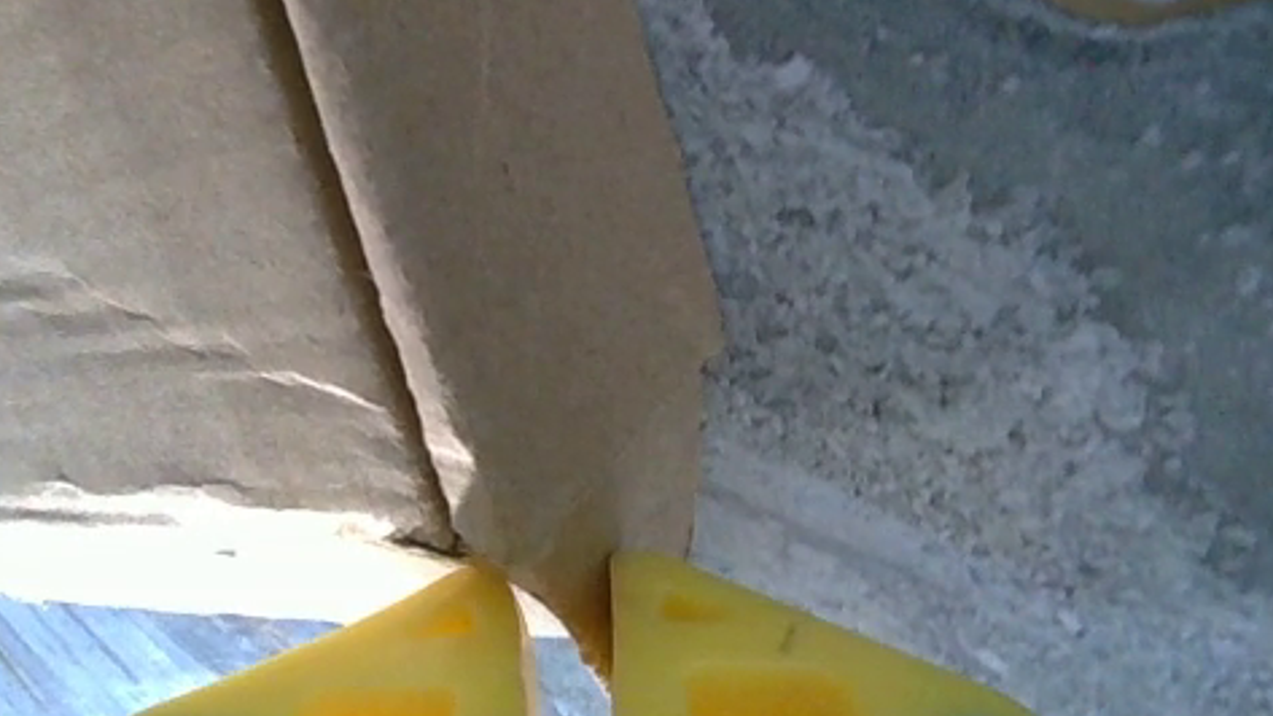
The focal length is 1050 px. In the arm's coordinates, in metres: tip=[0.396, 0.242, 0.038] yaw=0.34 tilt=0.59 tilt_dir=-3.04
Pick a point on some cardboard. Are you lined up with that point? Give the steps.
Cardboard: at (176, 173)
Spot straight below the gripper: (640, 540)
Offset right in the image: about -0.040 m
Offset up in the image: about 0.036 m
Image right, in the arm's axes = (cos(yaw), sin(yaw)) = (cos(0.34), sin(0.34)) = (0.943, 0.333)
Image up, in the arm's axes = (-sin(yaw), cos(yaw)) = (-0.333, 0.943)
Move = offset right * image right + offset up * image up = -0.040 * (0.943, 0.333) + 0.036 * (-0.333, 0.943) = (-0.050, 0.021) m
Goal = tip + move = (0.396, 0.242) + (-0.050, 0.021) = (0.346, 0.263) m
Distance to move = sqrt((-0.050)^2 + 0.021^2) = 0.054 m
Lined up (within 0.02 m)? 0.054 >= 0.02, so no
